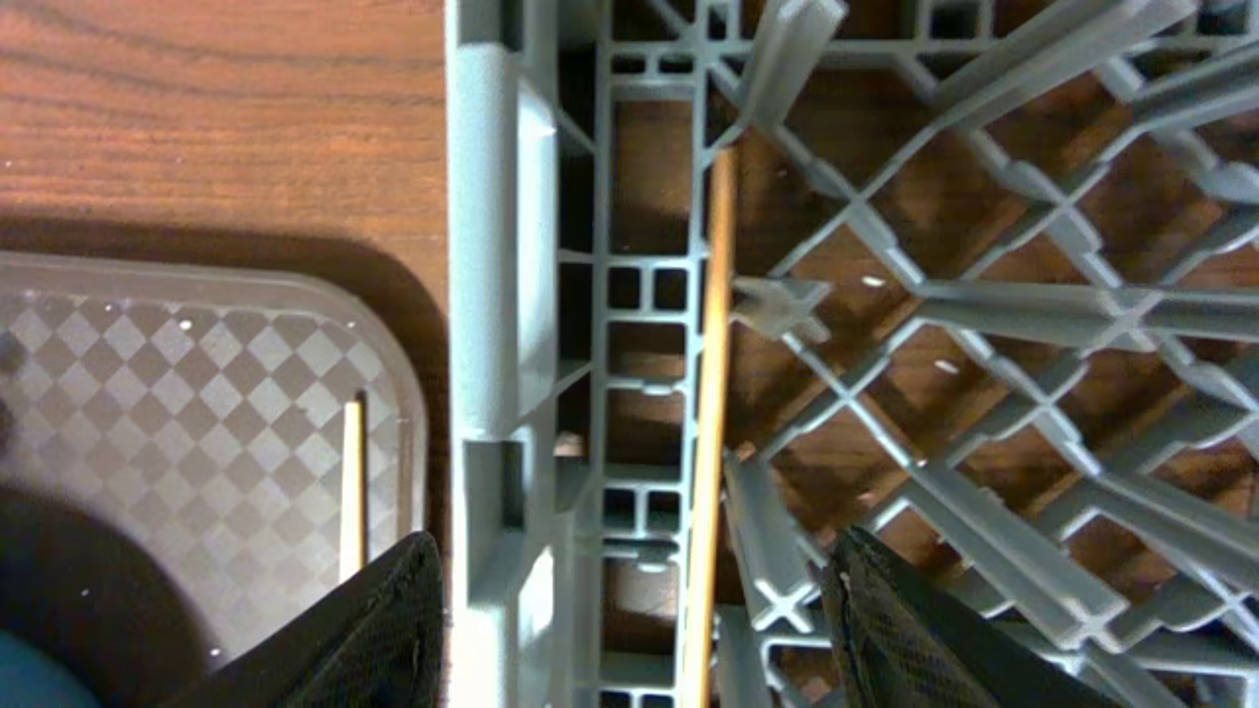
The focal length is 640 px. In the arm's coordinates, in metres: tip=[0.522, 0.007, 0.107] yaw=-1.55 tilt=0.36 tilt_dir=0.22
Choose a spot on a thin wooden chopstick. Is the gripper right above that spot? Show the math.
Thin wooden chopstick: pixel (697, 642)
Spot straight below the gripper: (652, 436)
Gap right in the picture: about 0.015 m
Gap up in the picture: about -0.053 m
Picture right, in the arm's axes = (cos(yaw), sin(yaw)) = (cos(-1.55), sin(-1.55)) = (0.021, -1.000)
Picture up, in the arm's axes = (-sin(yaw), cos(yaw)) = (1.000, 0.021)
Move = gap right * picture right + gap up * picture up = 0.015 * (0.021, -1.000) + (-0.053) * (1.000, 0.021) = (-0.053, -0.016) m
Target = tip + move = (0.522, 0.007) + (-0.053, -0.016) = (0.469, -0.009) m
Length of the move = sqrt((-0.053)^2 + (-0.016)^2) = 0.055 m
Lined up (within 0.02 m)? 0.055 >= 0.02, so no
